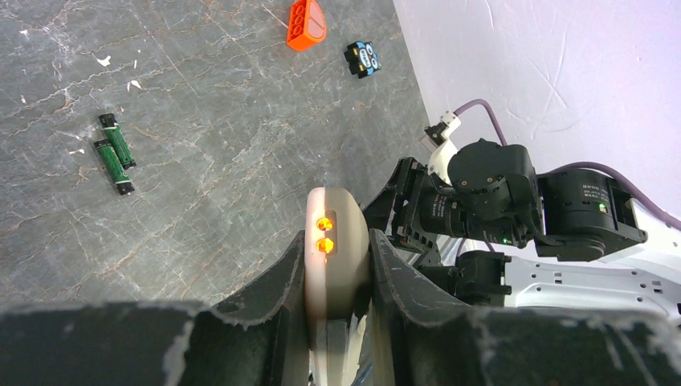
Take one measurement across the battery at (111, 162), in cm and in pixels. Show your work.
Real size: about 4.2 cm
Opposite edges: (101, 141), (128, 194)
Size in pixels = sqrt((128 - 101)^2 + (194 - 141)^2) = 59 px
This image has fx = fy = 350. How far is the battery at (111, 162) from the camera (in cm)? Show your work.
Distance = focal length * real size / size in pixels = 350 * 4.2 / 59 = 24.9 cm
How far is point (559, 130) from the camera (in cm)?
67.0
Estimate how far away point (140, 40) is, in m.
0.293
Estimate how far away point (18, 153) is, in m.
0.220
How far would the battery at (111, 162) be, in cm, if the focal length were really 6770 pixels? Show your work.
Distance = focal length * real size / size in pixels = 6770 * 4.2 / 59 = 481.9 cm
